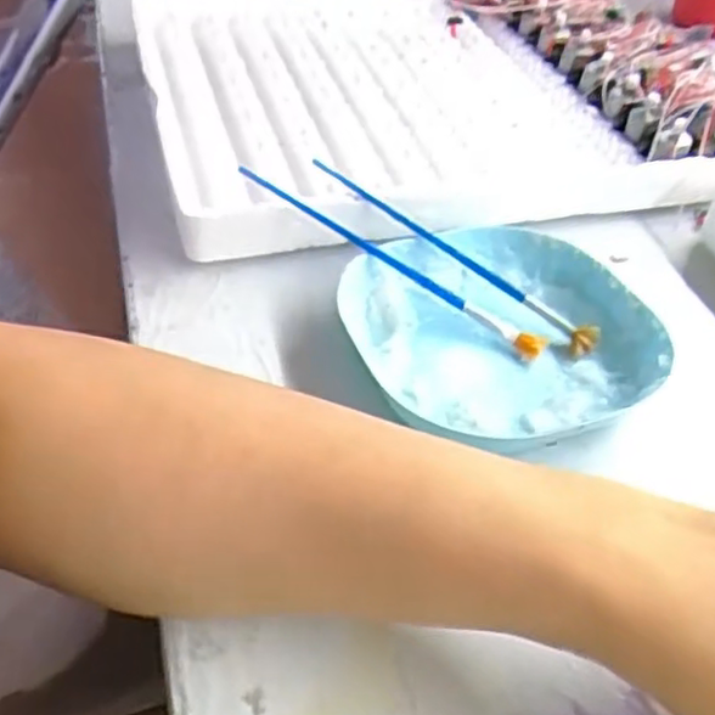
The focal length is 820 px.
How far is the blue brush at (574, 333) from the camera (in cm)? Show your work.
Edge pixels: (317, 167), (598, 339)
True size parallel to the image plane: about 15.8 cm
Apparent size = sqrt((598 - 317)^2 + (339 - 167)^2) = 329 px
Depth = focal length * true size / apparent size = 820 * 15.8 / 329 = 39.4 cm
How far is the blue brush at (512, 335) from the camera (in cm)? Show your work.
Edge pixels: (239, 171), (546, 347)
True size parallel to the image plane: about 16.6 cm
Apparent size = sqrt((546 - 239)^2 + (347 - 171)^2) = 354 px
Depth = focal length * true size / apparent size = 820 * 16.6 / 354 = 38.5 cm
